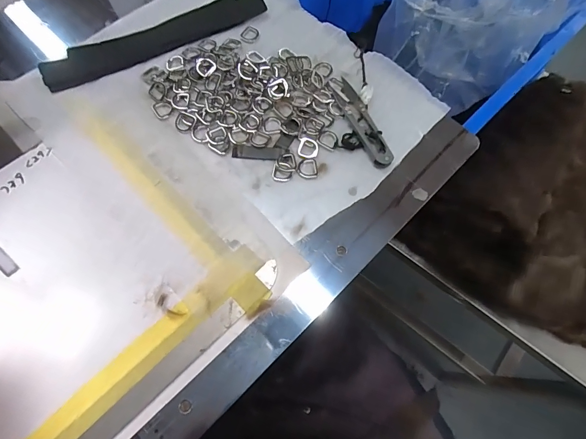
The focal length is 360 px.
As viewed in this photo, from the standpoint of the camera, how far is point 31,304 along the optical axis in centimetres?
26.5

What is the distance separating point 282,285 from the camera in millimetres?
277

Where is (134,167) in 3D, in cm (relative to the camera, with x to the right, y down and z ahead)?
(-13.7, -4.5, 30.9)

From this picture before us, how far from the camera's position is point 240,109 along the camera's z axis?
334 mm

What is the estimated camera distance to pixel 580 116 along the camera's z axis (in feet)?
1.601

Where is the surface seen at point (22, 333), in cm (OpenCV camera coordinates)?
(-19.6, 8.3, 25.8)

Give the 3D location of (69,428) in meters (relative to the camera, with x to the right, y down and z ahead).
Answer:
(-0.149, 0.139, 0.238)

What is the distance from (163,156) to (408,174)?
0.216 m

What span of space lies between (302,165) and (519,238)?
0.931 ft

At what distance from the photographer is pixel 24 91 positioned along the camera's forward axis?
1.062 ft

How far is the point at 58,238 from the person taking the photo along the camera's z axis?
0.931 feet

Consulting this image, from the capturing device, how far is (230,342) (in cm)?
26.2

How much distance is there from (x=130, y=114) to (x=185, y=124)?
0.164 ft

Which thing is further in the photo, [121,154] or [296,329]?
[121,154]

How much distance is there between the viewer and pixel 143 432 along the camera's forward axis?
241 mm

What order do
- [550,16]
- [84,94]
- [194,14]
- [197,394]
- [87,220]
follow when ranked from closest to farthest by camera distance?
[197,394] < [87,220] < [84,94] < [194,14] < [550,16]

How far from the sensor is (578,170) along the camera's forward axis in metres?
0.445

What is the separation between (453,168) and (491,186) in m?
0.131

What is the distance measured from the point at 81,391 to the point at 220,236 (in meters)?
0.144

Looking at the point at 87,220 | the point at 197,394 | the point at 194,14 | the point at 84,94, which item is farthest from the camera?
the point at 194,14

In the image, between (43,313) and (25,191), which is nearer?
(43,313)

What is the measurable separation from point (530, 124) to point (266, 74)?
0.369 metres

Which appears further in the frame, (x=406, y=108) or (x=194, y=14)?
(x=194, y=14)
